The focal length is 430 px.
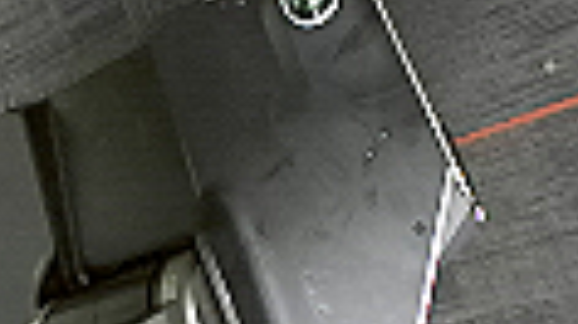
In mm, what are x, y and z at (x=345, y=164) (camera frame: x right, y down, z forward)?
(50, 2, 398)

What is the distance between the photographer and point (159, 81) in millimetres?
483

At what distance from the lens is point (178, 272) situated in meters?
0.357

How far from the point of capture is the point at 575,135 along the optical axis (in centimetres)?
60.5

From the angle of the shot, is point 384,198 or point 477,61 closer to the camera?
point 384,198

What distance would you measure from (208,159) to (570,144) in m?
0.480

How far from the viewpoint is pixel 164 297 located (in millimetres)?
340

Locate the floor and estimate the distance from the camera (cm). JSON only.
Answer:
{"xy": [570, 193], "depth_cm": 60.9}

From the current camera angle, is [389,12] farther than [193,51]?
Yes

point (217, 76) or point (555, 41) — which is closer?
point (217, 76)

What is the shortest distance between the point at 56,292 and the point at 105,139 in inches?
7.24

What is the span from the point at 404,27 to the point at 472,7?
0.089 metres

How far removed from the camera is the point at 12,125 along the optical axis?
480mm

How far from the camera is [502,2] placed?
613 millimetres

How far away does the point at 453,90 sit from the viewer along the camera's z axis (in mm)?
629

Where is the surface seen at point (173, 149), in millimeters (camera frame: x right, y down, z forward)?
(-129, -14, 467)

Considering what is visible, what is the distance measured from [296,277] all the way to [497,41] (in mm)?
436

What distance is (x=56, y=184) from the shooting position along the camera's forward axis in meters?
0.490
